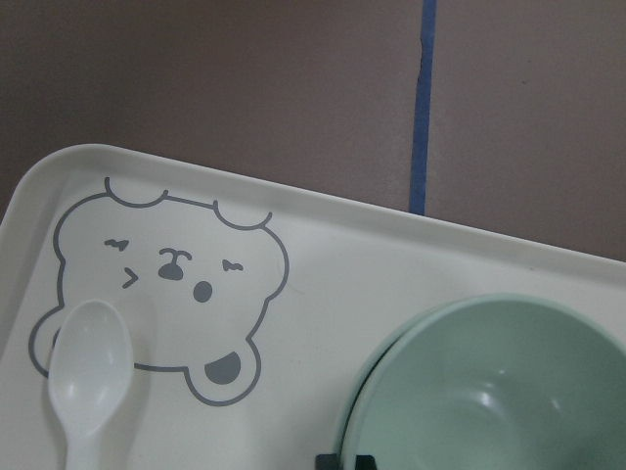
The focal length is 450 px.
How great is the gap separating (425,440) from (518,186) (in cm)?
17.0

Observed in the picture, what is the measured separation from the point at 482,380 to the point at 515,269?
0.290 feet

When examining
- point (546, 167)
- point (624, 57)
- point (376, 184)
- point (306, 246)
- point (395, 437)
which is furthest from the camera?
point (624, 57)

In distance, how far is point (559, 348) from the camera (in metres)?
0.194

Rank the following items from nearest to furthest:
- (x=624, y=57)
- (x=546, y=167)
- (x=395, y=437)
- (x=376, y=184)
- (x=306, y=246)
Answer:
(x=395, y=437) < (x=306, y=246) < (x=376, y=184) < (x=546, y=167) < (x=624, y=57)

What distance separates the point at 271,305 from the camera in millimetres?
229

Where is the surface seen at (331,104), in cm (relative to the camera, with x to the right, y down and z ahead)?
(1.1, -8.1, 27.7)

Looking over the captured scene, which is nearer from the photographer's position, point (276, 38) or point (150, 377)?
point (150, 377)

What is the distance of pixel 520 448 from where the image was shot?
0.660 feet

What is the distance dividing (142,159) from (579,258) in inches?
10.03

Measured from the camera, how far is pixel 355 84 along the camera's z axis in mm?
286

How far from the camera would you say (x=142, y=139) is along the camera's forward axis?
0.244 m

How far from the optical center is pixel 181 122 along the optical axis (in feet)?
0.828

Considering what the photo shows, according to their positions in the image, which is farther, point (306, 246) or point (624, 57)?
point (624, 57)

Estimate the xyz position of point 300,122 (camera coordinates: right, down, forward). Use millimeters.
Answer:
(-7, -68, 268)

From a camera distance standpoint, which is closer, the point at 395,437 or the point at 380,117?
the point at 395,437

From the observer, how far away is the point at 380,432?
190mm

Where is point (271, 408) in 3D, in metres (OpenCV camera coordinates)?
(-0.020, 0.080, 0.214)

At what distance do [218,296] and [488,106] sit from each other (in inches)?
8.49

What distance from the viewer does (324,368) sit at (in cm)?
22.5

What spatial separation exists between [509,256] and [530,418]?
0.319ft

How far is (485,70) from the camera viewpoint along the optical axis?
0.313 metres

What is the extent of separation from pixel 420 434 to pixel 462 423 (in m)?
0.021
